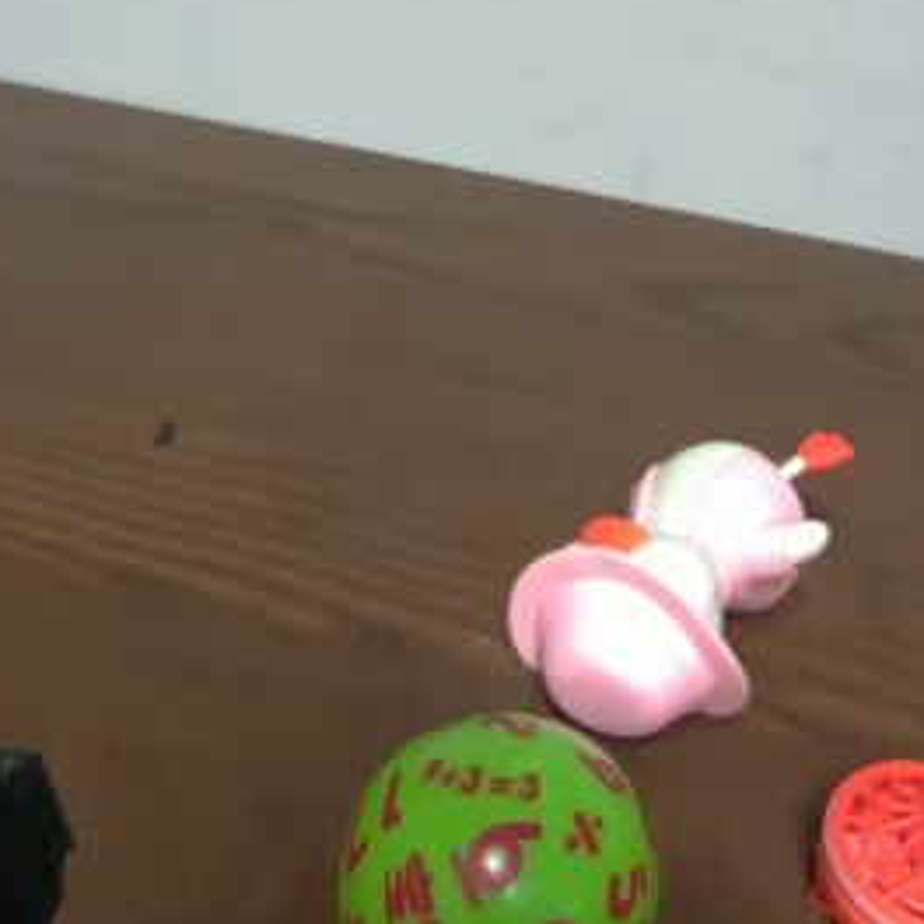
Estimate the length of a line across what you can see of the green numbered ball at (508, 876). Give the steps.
True size ≈ 6.0 cm
Opposite edges: (344, 876), (656, 876)
Size in the image = 656 - 344 = 312 px
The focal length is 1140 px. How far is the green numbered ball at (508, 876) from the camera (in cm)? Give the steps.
Distance from the camera = focal length × true size / size in the image = 1140 × 6.0 / 312 = 21.9 cm
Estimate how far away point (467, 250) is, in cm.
55.0
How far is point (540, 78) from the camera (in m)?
0.598
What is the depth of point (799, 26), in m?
0.561
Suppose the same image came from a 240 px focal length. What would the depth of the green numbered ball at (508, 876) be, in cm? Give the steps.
Distance from the camera = focal length × true size / size in the image = 240 × 6.0 / 312 = 4.6 cm
